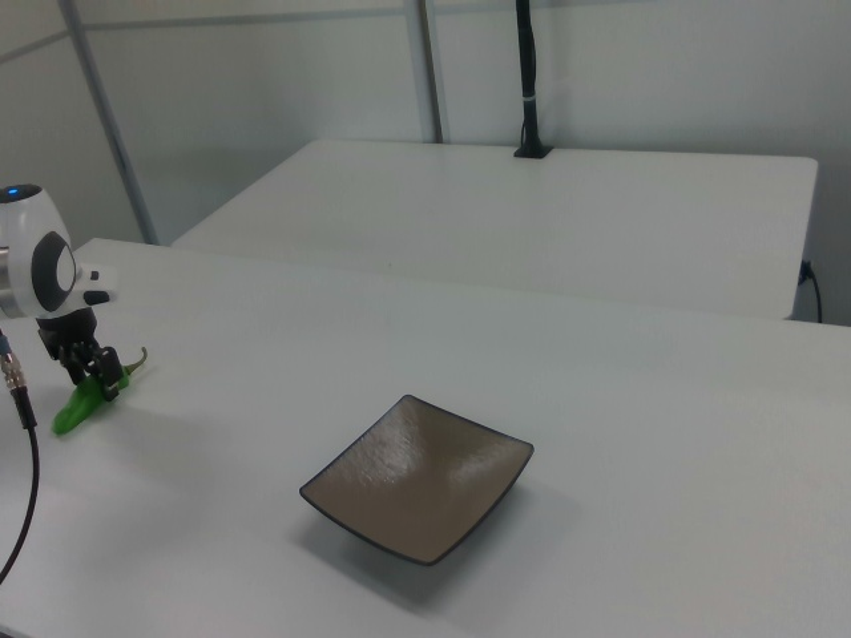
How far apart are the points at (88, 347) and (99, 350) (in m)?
0.019
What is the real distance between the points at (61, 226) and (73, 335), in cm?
16.5
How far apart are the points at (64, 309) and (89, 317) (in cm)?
5.4
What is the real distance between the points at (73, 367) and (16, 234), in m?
0.321
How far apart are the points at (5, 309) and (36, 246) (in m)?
0.085
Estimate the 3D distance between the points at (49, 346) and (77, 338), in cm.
10.6
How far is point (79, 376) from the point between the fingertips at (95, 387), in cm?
3.7
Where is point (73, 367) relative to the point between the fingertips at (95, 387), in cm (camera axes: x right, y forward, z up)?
-3.3, -0.1, 3.1
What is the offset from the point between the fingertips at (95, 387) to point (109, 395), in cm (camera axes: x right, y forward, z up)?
3.5, -3.0, -1.0
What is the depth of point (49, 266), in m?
0.997
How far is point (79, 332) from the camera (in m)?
1.155
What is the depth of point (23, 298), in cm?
98.4
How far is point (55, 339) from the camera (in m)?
1.150
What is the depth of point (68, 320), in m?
1.136
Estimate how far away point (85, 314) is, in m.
1.156
